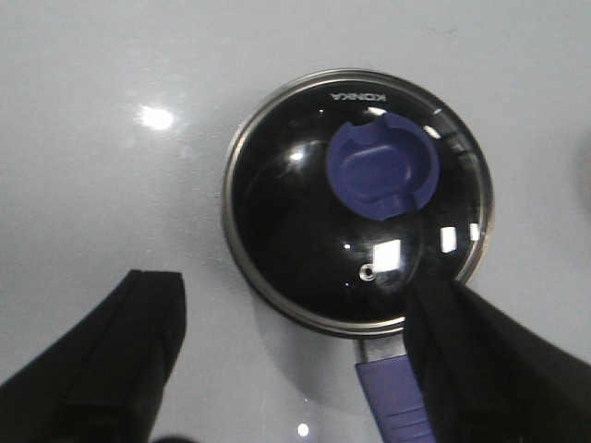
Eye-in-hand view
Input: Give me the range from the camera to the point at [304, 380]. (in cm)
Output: The estimated depth of the point at [304, 380] from the camera is 33.6 centimeters.
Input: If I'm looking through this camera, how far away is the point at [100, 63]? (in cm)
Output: Relative to the camera, the point at [100, 63] sits at a depth of 39.1 centimeters.
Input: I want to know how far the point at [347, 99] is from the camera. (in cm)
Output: In camera coordinates, the point at [347, 99] has a depth of 30.7 centimeters.
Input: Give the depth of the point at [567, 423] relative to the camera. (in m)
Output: The point at [567, 423] appears at a camera distance of 0.068 meters.
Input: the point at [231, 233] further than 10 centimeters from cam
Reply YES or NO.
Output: YES
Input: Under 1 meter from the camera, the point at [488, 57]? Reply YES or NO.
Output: YES
